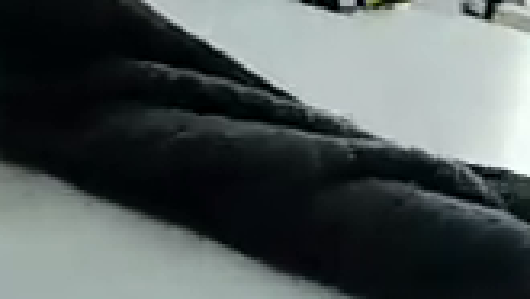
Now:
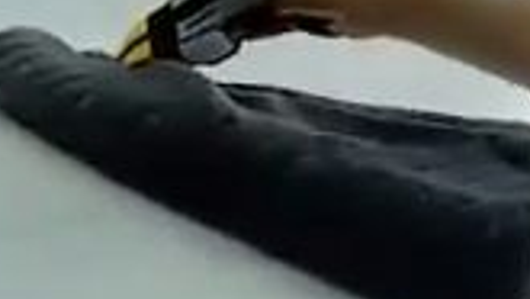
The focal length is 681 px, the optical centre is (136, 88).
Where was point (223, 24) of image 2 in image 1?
moved
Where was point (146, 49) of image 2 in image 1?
moved
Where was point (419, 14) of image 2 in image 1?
moved
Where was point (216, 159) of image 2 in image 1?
[226, 176]
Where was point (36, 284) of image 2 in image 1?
out of view
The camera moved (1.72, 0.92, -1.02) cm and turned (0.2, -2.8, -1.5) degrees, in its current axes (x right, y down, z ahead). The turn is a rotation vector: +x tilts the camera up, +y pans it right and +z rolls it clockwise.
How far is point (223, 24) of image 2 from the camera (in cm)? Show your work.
In image 1: it moved, so can't triangulate
Estimated depth ≈ 42.9 cm
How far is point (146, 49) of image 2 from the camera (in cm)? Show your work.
In image 1: it moved, so can't triangulate
Estimated depth ≈ 45.7 cm
